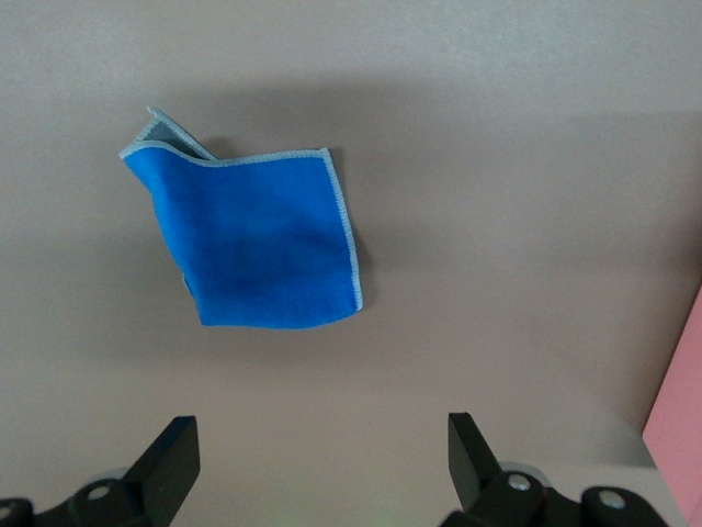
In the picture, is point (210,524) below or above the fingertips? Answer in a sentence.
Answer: In the picture, point (210,524) is below the fingertips.
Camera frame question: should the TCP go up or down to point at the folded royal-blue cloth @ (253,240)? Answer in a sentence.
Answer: Seen from the hand camera, aiming at the folded royal-blue cloth @ (253,240) calls for a shift up.
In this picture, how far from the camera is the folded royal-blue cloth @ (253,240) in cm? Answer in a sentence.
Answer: The image puts the folded royal-blue cloth @ (253,240) at a depth of 33.9 cm.
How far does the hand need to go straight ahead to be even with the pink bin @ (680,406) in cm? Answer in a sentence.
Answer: The approach-axis offset between the TCP and the pink bin @ (680,406) is 16.8 cm.
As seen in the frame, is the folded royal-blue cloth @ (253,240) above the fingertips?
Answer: Yes.
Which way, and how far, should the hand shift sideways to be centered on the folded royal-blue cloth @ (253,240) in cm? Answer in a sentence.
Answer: I need to move sideways to line up with the folded royal-blue cloth @ (253,240), and the move is 6.7 cm left.
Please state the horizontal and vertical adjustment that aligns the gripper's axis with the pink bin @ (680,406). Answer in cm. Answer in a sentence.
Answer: To center the pink bin @ (680,406) on the tool axis, the gripper moves 27.8 cm right and 7.6 cm down.
